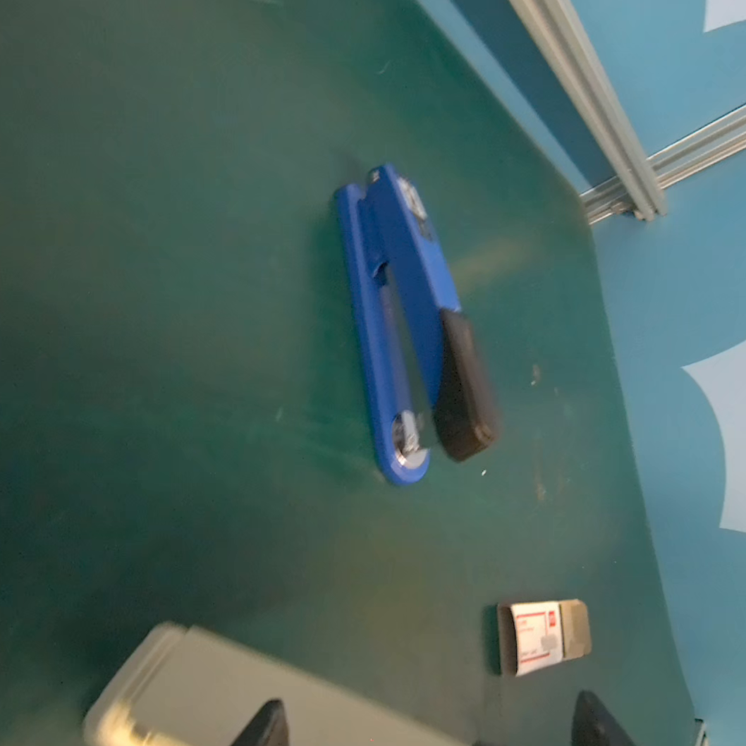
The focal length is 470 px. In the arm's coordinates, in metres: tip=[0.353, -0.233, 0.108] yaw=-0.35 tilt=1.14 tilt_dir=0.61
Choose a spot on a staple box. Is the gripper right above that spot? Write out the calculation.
Staple box: pixel (541, 639)
Spot straight below the gripper: (245, 695)
Error right in the image ≈ 0.230 m
Error up in the image ≈ 0.012 m
Image right, in the arm's axes = (cos(yaw), sin(yaw)) = (cos(-0.35), sin(-0.35)) = (0.939, -0.343)
Image up, in the arm's axes = (-sin(yaw), cos(yaw)) = (0.343, 0.939)
Move = error right × image right + error up × image up = 0.230 × (0.939, -0.343) + 0.012 × (0.343, 0.939) = (0.220, -0.068) m
Target = tip + move = (0.353, -0.233) + (0.220, -0.068) = (0.573, -0.301) m
Distance to move = √(0.220² + (-0.068)²) = 0.230 m
Lined up (within 0.02 m)? 0.230 ≥ 0.02, so no
